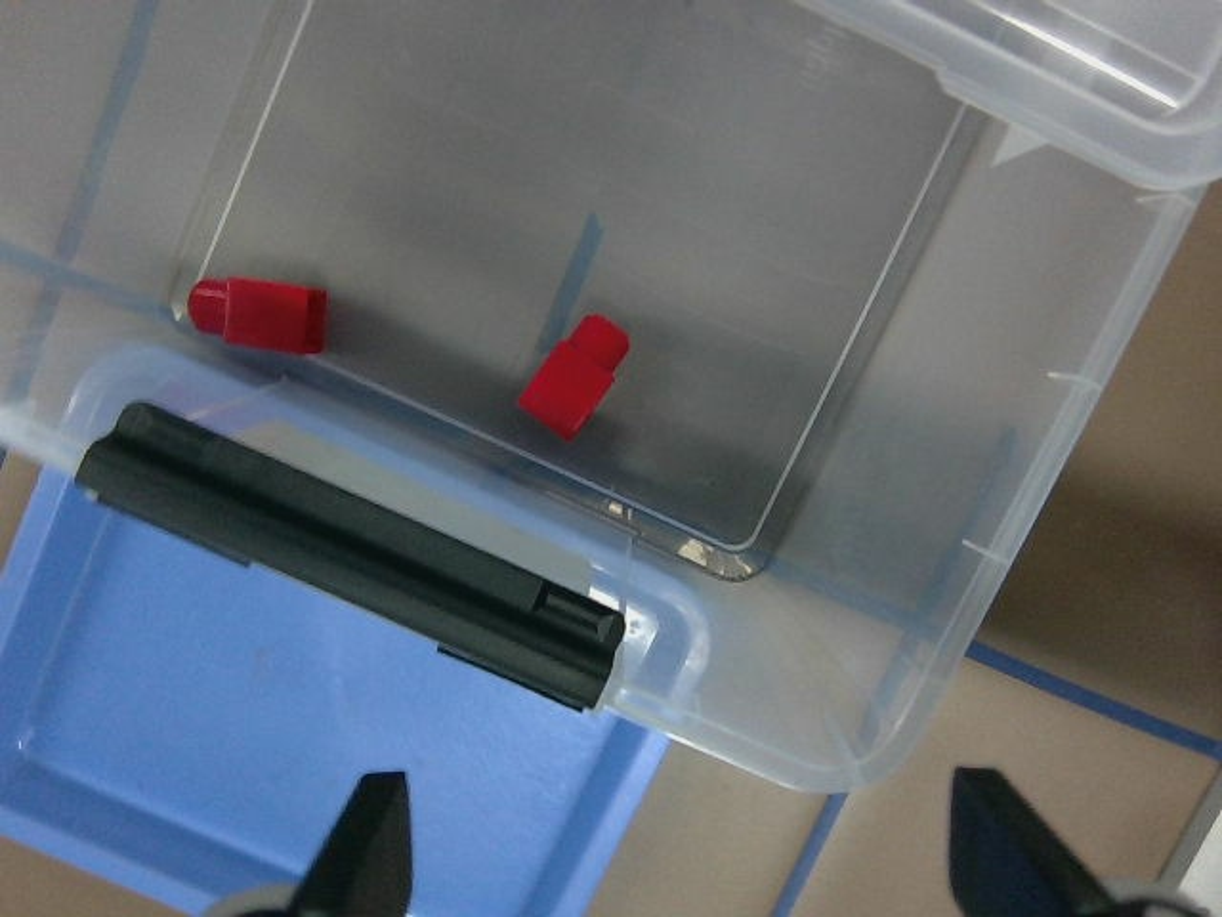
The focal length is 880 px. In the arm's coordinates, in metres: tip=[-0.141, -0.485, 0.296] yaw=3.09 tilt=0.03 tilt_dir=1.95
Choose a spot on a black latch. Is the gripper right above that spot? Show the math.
Black latch: at (163, 469)
Where the gripper would land: (633, 498)
Error right in the picture ≈ -0.154 m
Error up in the picture ≈ 0.040 m
Picture right, in the arm's axes = (cos(yaw), sin(yaw)) = (cos(3.09), sin(3.09)) = (-0.999, 0.052)
Picture up, in the arm's axes = (-sin(yaw), cos(yaw)) = (-0.052, -0.999)
Move = error right × picture right + error up × picture up = -0.154 × (-0.999, 0.052) + 0.040 × (-0.052, -0.999) = (0.152, -0.048) m
Goal = tip + move = (-0.141, -0.485) + (0.152, -0.048) = (0.011, -0.533) m
Distance to move = √(0.152² + (-0.048)²) = 0.159 m
Lined up (within 0.02 m)? 0.159 ≥ 0.02, so no
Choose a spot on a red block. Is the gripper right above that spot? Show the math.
Red block: at (252, 314)
Where the gripper would land: (633, 498)
Error right in the picture ≈ -0.175 m
Error up in the picture ≈ 0.094 m
Picture right, in the arm's axes = (cos(yaw), sin(yaw)) = (cos(3.09), sin(3.09)) = (-0.999, 0.052)
Picture up, in the arm's axes = (-sin(yaw), cos(yaw)) = (-0.052, -0.999)
Move = error right × picture right + error up × picture up = -0.175 × (-0.999, 0.052) + 0.094 × (-0.052, -0.999) = (0.170, -0.103) m
Goal = tip + move = (-0.141, -0.485) + (0.170, -0.103) = (0.029, -0.588) m
Distance to move = √(0.170² + (-0.103)²) = 0.199 m
Lined up (within 0.02 m)? 0.199 ≥ 0.02, so no
